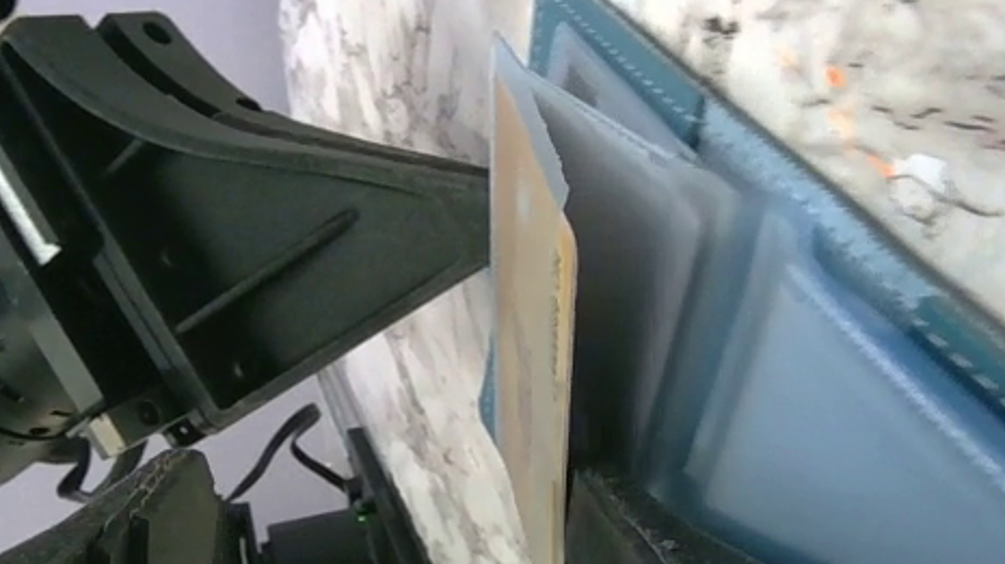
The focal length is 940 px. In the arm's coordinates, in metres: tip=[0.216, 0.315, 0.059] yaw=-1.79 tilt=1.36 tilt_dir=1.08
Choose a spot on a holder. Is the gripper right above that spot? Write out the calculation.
Holder: at (900, 454)
Going straight down, the gripper lands at: (656, 426)
Offset right in the picture: about 0.053 m
Offset up in the picture: about 0.041 m (measured parallel to the ground, though from here the point appears below the landing spot)
Picture right, in the arm's axes = (cos(yaw), sin(yaw)) = (cos(-1.79), sin(-1.79)) = (-0.217, -0.976)
Picture up, in the arm's axes = (-sin(yaw), cos(yaw)) = (0.976, -0.217)
Move = offset right * picture right + offset up * picture up = 0.053 * (-0.217, -0.976) + 0.041 * (0.976, -0.217) = (0.029, -0.061) m
New position = tip + move = (0.216, 0.315) + (0.029, -0.061) = (0.245, 0.254) m
Distance to move = sqrt(0.029^2 + (-0.061)^2) = 0.068 m
Lined up (within 0.02 m)? 0.068 >= 0.02, so no
